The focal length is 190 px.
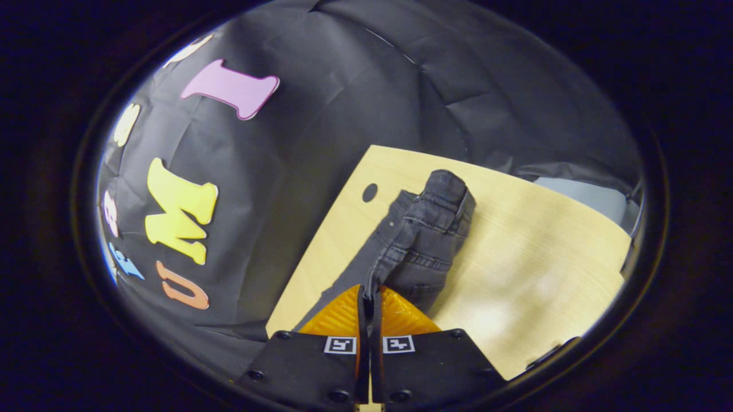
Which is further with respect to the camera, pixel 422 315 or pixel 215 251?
pixel 215 251

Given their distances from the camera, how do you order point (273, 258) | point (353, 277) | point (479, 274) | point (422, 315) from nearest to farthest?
point (422, 315)
point (479, 274)
point (353, 277)
point (273, 258)

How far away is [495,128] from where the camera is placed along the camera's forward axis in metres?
0.63

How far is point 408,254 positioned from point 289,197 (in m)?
0.53

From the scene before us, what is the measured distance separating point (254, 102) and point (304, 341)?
1.890 feet

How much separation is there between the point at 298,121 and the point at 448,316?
0.66m

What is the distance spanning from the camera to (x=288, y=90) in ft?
1.39

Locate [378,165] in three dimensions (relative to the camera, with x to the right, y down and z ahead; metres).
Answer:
(0.032, -0.154, 0.542)

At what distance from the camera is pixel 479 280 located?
207 millimetres

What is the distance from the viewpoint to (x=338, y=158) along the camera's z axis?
0.62m

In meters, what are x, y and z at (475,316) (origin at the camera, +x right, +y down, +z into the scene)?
(0.149, 0.166, 0.184)

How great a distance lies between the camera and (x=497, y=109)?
54.2cm

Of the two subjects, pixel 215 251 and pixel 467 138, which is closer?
pixel 215 251

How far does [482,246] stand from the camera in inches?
8.78

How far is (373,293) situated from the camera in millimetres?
123

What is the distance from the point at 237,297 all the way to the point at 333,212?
0.64 meters

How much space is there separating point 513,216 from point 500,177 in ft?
0.25

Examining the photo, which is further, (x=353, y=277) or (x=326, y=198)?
(x=326, y=198)

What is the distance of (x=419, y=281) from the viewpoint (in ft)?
0.50

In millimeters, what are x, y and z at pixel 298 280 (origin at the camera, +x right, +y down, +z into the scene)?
(-277, 315, 649)

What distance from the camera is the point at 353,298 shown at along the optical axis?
115 millimetres

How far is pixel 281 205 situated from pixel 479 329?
0.64m

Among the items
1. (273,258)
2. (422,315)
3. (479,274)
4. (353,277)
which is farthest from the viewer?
(273,258)
